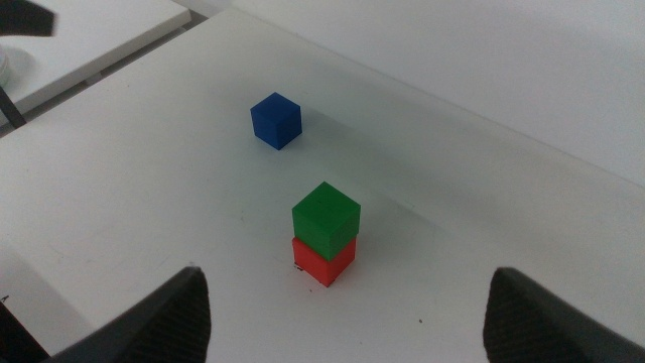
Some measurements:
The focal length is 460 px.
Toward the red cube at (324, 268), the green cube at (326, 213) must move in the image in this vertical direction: down.
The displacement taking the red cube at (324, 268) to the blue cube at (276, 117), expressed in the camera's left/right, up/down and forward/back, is 6.4 cm to the left, 18.0 cm up and 12.9 cm forward.
